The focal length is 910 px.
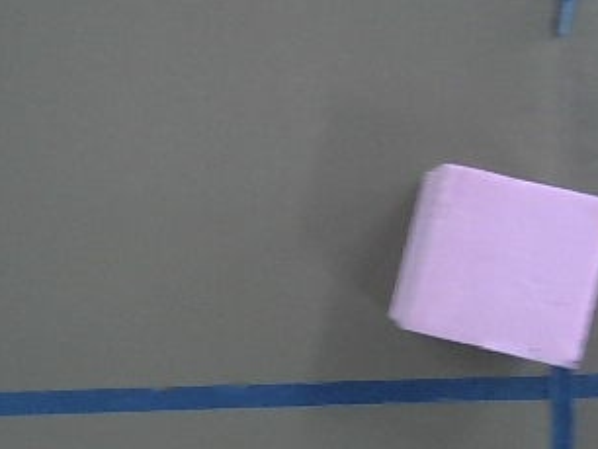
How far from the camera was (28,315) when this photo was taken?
1.218 ft

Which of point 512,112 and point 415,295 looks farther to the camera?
point 512,112

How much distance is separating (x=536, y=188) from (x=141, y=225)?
0.158 m

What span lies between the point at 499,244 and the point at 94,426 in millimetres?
179

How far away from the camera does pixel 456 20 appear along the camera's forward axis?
0.369 metres

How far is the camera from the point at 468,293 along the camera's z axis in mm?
309

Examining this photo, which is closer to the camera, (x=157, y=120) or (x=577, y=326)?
(x=577, y=326)

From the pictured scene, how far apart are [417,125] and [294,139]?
0.051 m

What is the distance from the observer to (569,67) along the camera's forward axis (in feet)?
1.209

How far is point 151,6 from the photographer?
37.2cm

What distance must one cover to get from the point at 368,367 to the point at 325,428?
0.099 ft

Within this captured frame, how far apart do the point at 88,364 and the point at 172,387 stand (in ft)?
0.116

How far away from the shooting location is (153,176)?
371 millimetres

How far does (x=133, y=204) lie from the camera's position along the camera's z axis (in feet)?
1.217

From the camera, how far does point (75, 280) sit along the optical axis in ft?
1.217

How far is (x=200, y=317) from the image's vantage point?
1.214 ft

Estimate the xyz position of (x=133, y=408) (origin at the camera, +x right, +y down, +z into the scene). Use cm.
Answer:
(-6.7, 7.5, 37.0)

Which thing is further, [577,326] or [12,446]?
[12,446]

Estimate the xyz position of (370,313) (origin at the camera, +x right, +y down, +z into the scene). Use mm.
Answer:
(29, 36, 369)

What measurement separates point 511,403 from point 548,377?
1.8 centimetres

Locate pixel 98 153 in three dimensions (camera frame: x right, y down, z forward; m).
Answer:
(-0.081, -0.029, 0.371)
